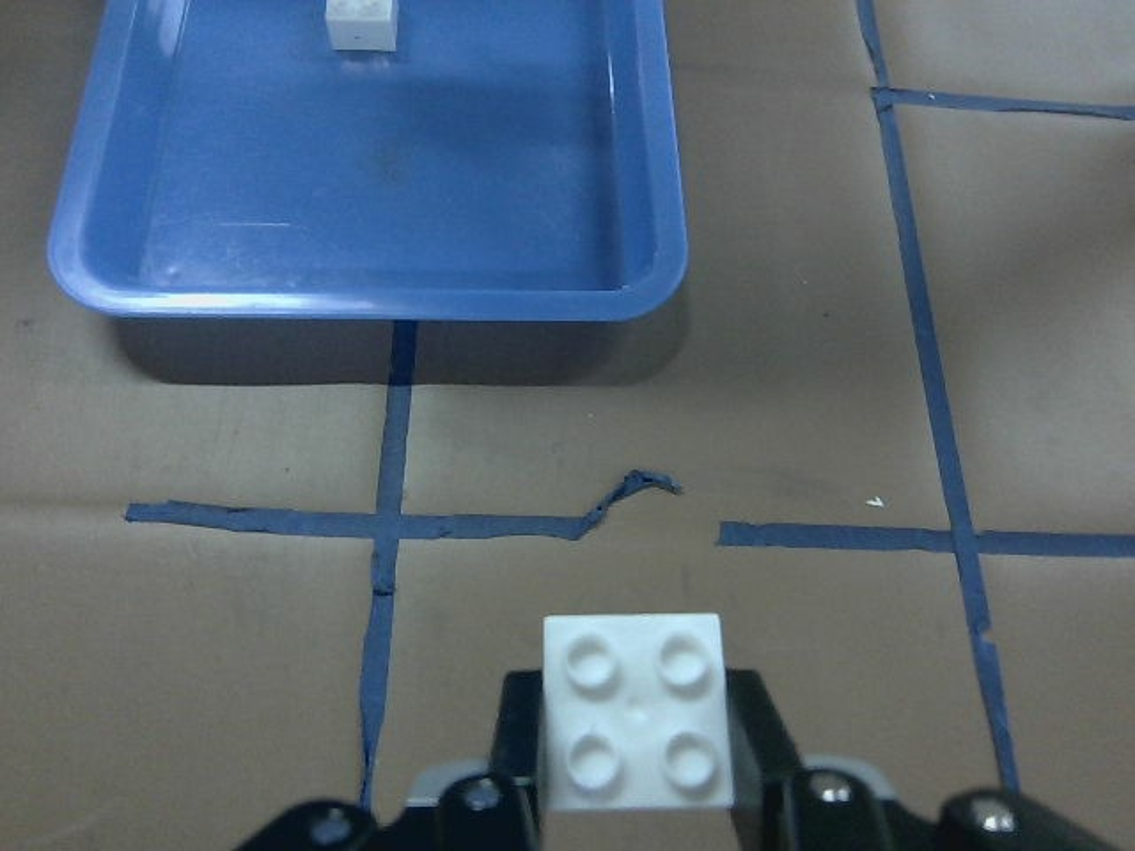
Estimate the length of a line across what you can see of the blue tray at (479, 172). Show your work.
True size ≈ 26.3 cm
Edges: (70, 160), (676, 160)
Size in pixels = 676 − 70 = 606 px
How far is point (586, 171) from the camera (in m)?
0.405
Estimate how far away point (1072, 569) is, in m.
0.343
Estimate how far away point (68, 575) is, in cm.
31.5
